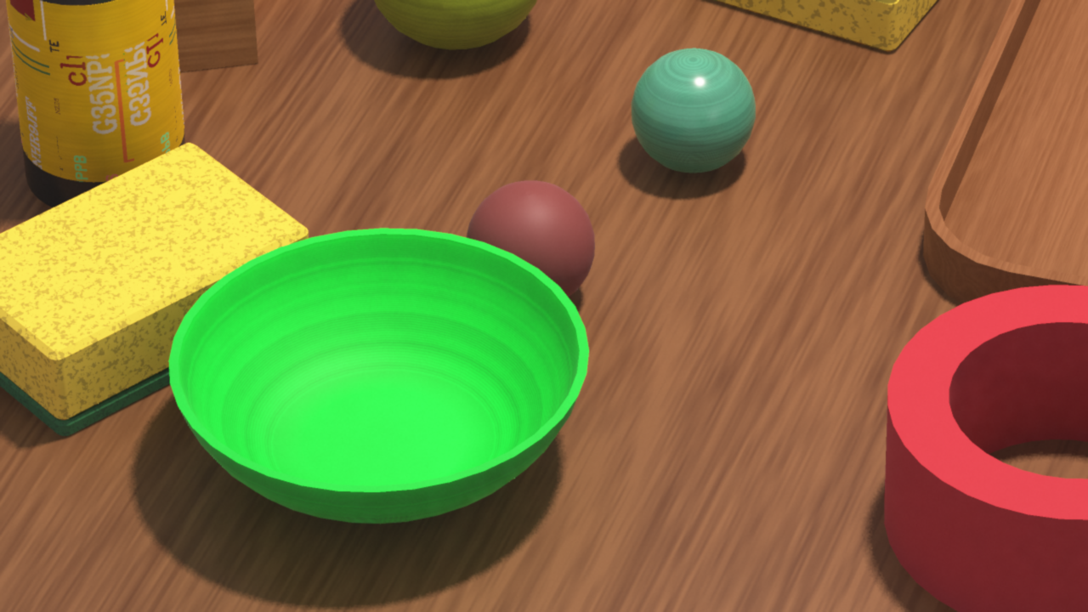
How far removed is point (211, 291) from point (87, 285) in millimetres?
43

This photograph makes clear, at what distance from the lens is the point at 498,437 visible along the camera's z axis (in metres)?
1.520

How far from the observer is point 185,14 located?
1.676m

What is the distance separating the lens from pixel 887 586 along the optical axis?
57.80 inches

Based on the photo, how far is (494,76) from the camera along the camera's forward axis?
168.5 centimetres

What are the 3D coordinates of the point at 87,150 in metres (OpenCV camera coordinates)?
(-0.154, -0.052, 1.608)

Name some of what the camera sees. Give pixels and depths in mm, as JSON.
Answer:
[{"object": "sponge", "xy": [121, 281], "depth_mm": 1541}]

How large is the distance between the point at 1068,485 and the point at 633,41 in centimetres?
33.3

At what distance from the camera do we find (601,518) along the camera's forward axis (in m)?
1.496

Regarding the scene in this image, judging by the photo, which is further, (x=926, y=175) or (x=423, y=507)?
(x=926, y=175)

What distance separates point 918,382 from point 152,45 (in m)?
0.298

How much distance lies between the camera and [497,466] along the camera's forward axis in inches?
57.40

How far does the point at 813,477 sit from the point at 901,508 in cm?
5.3

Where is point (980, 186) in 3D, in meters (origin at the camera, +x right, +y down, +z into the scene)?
(0.149, -0.041, 1.623)

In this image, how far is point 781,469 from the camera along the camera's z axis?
4.964 ft

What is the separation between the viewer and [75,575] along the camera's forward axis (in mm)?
1480

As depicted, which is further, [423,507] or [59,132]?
[59,132]
